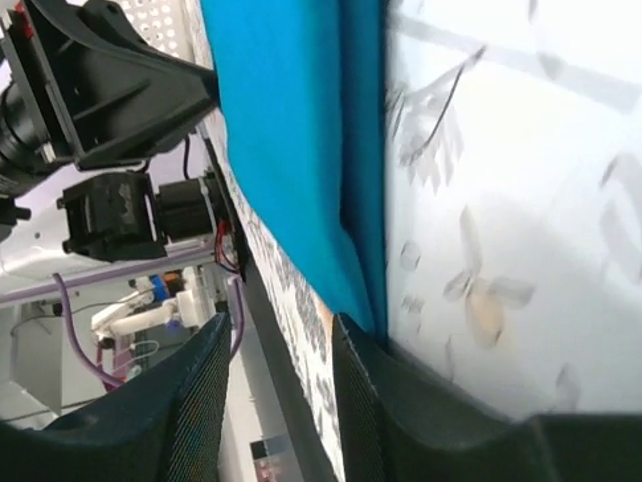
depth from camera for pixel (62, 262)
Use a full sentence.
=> Looking through the camera, pixel (62, 262) is about 47.8 cm away.
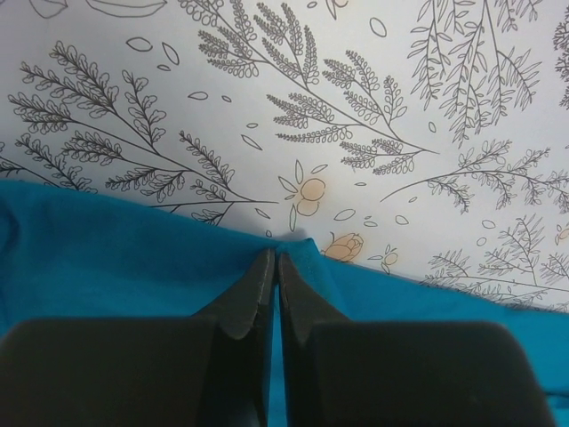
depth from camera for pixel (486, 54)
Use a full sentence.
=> Looking through the camera, pixel (486, 54) is about 12.9 cm away.
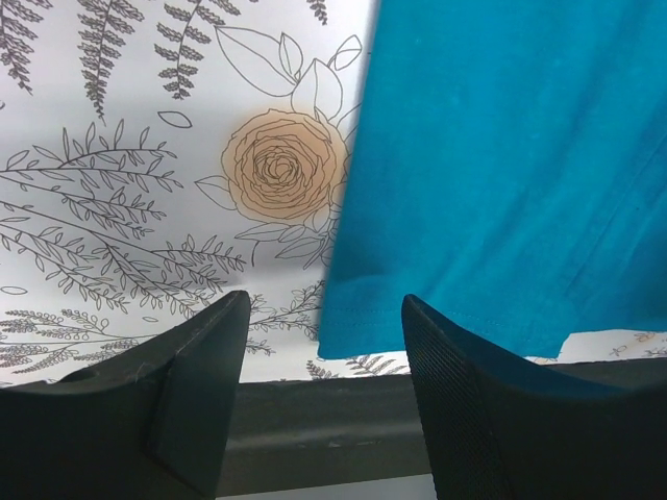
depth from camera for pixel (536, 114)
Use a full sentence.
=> Looking through the camera, pixel (536, 114) is about 13.6 cm away.
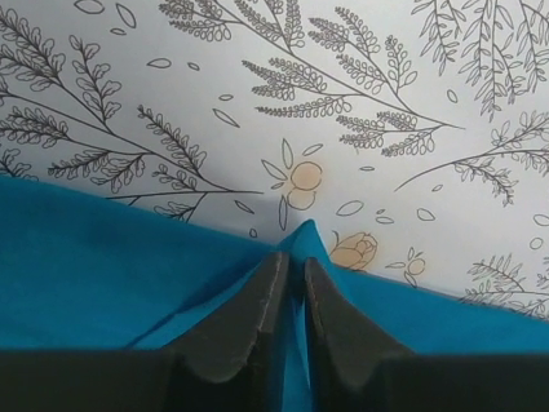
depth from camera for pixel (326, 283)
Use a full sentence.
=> Looking through the camera, pixel (326, 283) is about 11.5 cm away.
